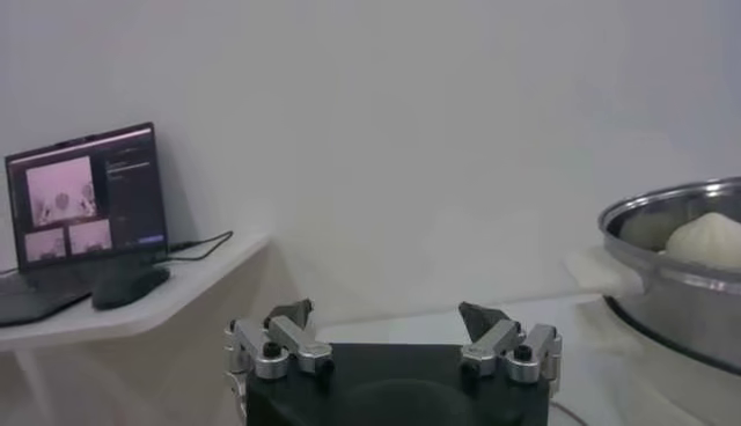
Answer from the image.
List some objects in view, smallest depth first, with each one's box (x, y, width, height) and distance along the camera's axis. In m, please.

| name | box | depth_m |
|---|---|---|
| silver metal pot | [599, 177, 142, 198] | 0.265 |
| black computer mouse | [91, 266, 79, 44] | 0.485 |
| black laptop | [0, 123, 168, 202] | 0.774 |

